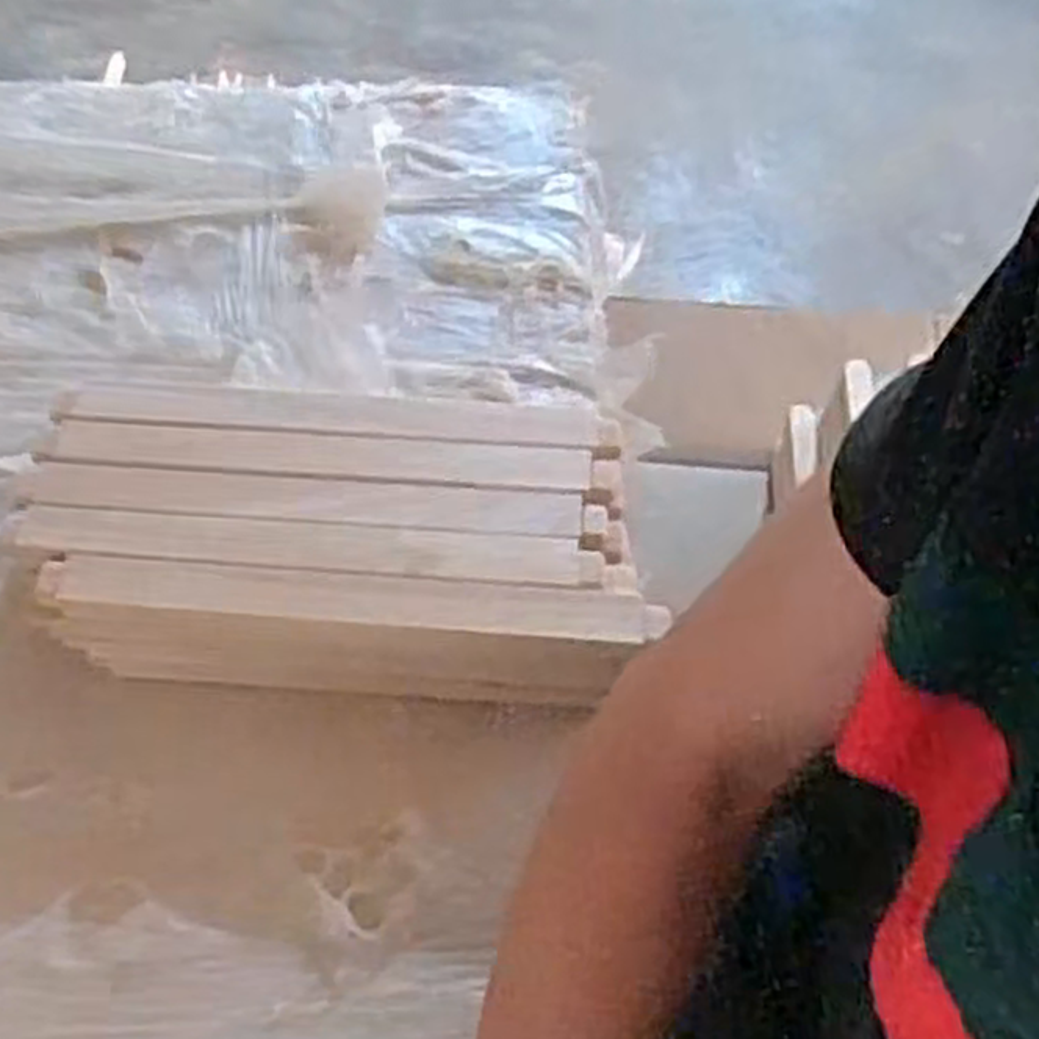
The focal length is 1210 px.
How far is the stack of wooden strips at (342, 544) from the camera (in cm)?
68.5
